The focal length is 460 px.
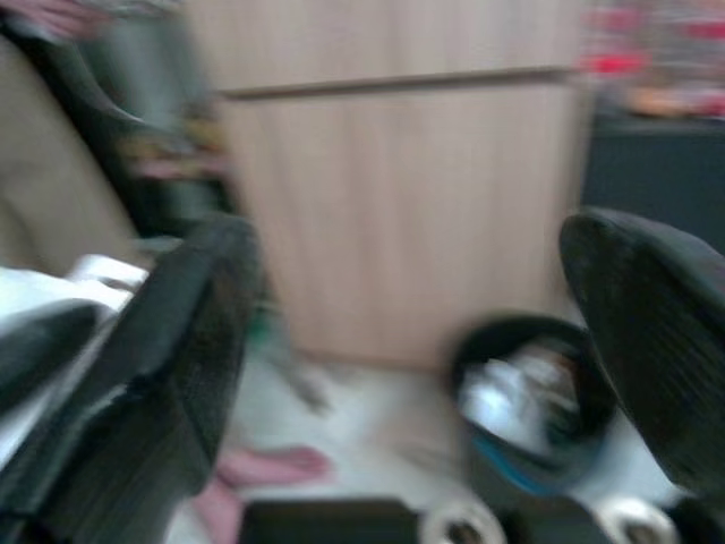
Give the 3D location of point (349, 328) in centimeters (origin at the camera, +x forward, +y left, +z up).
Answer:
(98.1, 3.2, -13.1)

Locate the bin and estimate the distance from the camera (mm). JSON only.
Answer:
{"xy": [529, 410], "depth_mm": 742}

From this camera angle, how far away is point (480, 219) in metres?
0.741

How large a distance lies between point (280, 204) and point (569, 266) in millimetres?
782

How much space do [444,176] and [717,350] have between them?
2.207 feet

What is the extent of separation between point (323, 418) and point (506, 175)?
2.125 feet

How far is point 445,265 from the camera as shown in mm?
817

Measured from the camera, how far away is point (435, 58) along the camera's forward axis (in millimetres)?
612

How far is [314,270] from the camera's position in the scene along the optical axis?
0.910 meters

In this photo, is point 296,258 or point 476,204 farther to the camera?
point 296,258

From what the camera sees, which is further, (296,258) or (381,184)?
(296,258)

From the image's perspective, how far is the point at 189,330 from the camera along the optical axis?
0.062 metres

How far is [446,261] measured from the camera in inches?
31.87

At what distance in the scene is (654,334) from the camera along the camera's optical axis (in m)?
0.071

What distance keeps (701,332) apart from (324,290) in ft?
2.898

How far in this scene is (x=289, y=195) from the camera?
2.715ft

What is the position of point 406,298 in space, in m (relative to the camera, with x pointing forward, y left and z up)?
(0.885, -0.081, -0.061)
